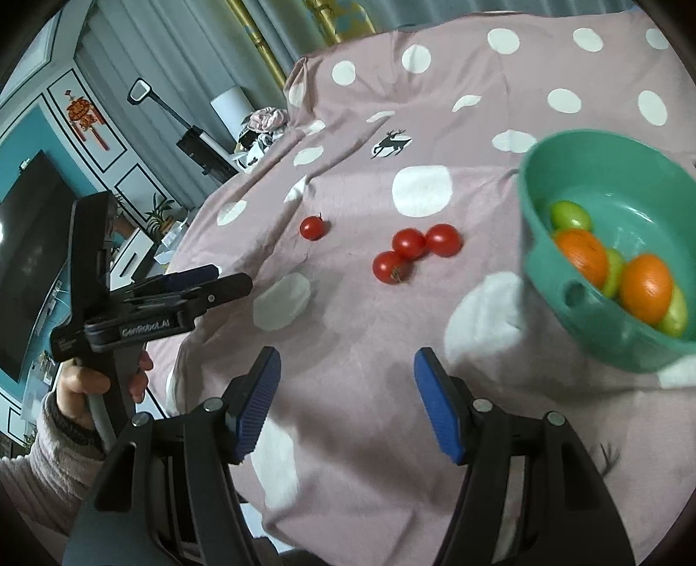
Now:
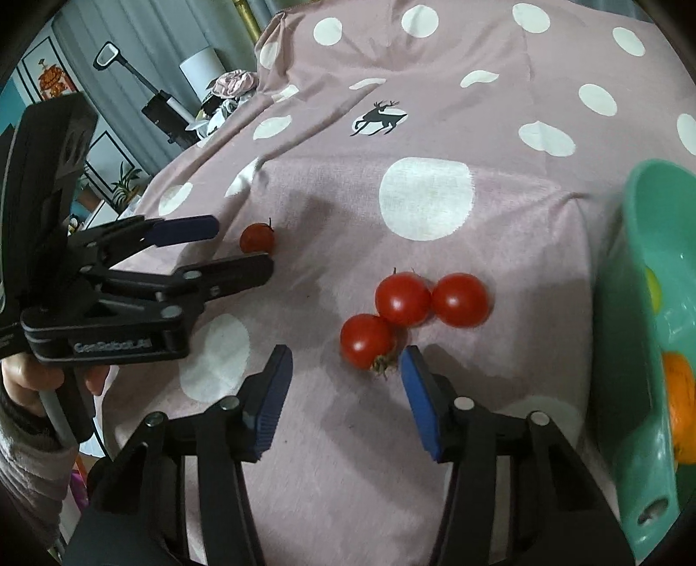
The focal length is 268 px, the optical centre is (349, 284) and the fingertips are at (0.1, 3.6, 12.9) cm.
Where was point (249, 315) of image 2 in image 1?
[310, 270]
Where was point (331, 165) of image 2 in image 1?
[358, 177]
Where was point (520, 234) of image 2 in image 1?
[480, 200]
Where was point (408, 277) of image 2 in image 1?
[411, 230]
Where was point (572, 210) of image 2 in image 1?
[514, 181]
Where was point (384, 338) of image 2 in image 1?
[398, 260]
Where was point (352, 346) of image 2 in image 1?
[380, 267]
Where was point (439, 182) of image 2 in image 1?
[429, 179]
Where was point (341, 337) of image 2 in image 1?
[373, 266]
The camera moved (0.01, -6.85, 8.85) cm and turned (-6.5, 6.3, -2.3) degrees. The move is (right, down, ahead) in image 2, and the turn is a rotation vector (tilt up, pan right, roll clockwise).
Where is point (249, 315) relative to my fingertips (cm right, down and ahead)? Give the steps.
Match in image 1: (310, 270)
Lens distortion: small
Corrected for the turn = (310, 270) rotated by (6.5, -6.3, 2.3) degrees = (280, 236)
Parallax in y = 236 - 315 = -79 px
Pixels from centre = 236 - 284 = -48 px
Depth = (focal length * move down - pixels from centre * move ahead) / parallax = (268 * (-6.85) - (-48) * 8.85) / (-79) = (-1835.8 - (-424.8)) / (-79) = -1411 / (-79) = 17.9 cm
Right of the camera: about -7.1 cm
Down from the camera: about 2.2 cm
From the fingertips = (right, down, depth) - fingertips = (-7.1, 2.2, 17.9) - (0.1, 3.6, 12.9) = (-7.2, -1.4, 5.0) cm
Would the fingertips close on that exact spot? no
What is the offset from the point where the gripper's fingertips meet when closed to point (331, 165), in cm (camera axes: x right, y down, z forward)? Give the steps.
Match in image 1: (358, 177)
Lens distortion: too large to triangulate
Depth by eye: about 20.3 cm
Right of the camera: about -1.5 cm
Down from the camera: about -9.7 cm
From the fingertips = (right, down, depth) - fingertips = (-1.5, -9.7, 20.3) - (0.1, 3.6, 12.9) = (-1.6, -13.3, 7.4) cm
Would the fingertips close on that exact spot? no
